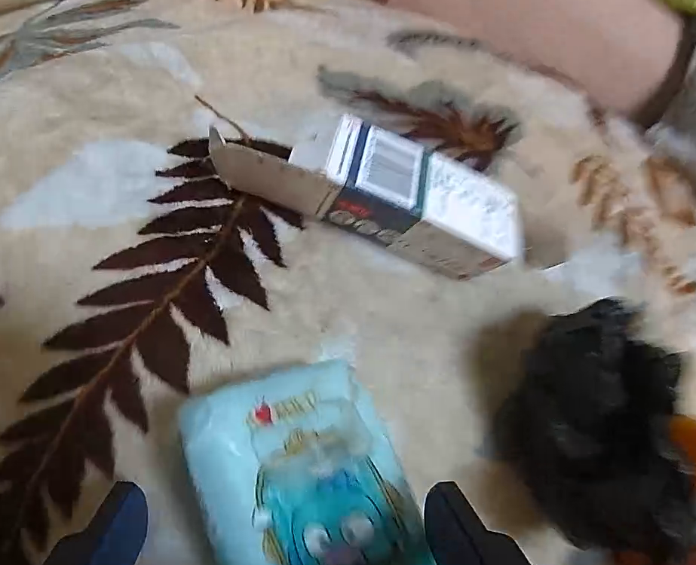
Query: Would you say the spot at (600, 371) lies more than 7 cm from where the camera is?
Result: yes
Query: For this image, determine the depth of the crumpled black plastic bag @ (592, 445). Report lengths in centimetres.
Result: 13.1 cm or so.
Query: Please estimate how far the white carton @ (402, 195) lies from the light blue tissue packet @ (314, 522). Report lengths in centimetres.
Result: The distance is about 11.0 cm.
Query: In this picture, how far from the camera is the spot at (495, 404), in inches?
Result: It's 6.6 in away.
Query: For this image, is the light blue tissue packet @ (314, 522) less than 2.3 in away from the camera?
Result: no
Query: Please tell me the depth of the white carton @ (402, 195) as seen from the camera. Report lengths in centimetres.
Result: 16.1 cm or so.
